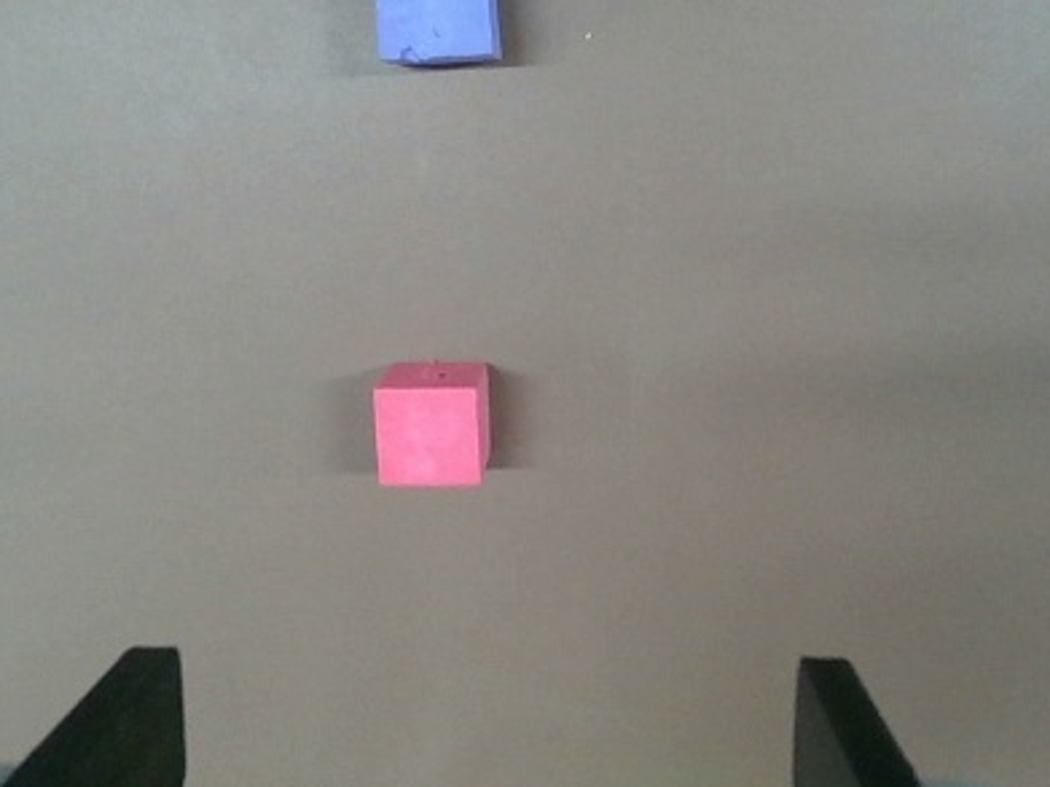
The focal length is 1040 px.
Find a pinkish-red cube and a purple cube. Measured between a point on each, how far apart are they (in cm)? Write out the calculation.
Pinkish-red cube: at (428, 425), depth ~ 60.1 cm
Purple cube: at (436, 4), depth ~ 55.3 cm
Gap in the image plane ~ 22.9 cm
Depth gap = 60.1 - 55.3 = 4.8 cm
Distance = sqrt(gap in the image plane**2 + depth gap**2) = sqrt(22.9**2 + 4.8**2) = 23.4 cm
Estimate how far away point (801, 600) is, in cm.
67.5
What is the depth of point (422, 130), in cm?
62.3
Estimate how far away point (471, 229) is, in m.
0.634
